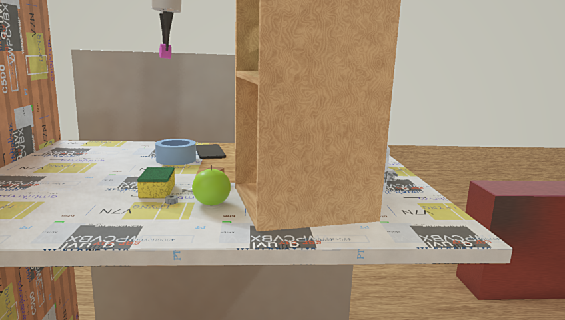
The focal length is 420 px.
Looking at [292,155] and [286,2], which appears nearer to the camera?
[286,2]

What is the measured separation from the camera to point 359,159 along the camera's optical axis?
0.73 meters

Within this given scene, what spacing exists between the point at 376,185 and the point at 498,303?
5.904ft

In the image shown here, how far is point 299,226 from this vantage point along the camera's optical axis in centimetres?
73.0

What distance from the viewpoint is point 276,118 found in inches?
26.40

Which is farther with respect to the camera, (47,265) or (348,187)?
(348,187)

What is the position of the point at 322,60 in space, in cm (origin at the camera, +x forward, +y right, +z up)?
(66.6, 6.3, 15.7)

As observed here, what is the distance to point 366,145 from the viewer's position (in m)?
0.72

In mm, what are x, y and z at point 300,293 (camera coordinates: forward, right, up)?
(1766, 74, -559)

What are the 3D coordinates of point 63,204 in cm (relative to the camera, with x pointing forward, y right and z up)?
(80.3, -41.7, -8.4)

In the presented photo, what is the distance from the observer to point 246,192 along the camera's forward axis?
0.87m

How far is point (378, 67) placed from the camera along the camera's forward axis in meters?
0.69

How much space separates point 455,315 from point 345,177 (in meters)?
1.65

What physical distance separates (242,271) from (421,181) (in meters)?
0.95

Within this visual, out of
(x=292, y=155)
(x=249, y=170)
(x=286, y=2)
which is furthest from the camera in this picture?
(x=249, y=170)

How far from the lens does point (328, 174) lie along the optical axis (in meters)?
0.72

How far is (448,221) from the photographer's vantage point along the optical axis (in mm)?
783

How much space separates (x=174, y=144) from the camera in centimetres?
117.1

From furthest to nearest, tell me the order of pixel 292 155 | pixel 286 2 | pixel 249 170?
pixel 249 170 → pixel 292 155 → pixel 286 2

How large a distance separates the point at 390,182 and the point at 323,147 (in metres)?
0.37

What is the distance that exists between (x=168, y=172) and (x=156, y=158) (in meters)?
0.25

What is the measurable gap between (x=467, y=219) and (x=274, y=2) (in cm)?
52.7

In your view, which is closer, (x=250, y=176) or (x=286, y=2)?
(x=286, y=2)
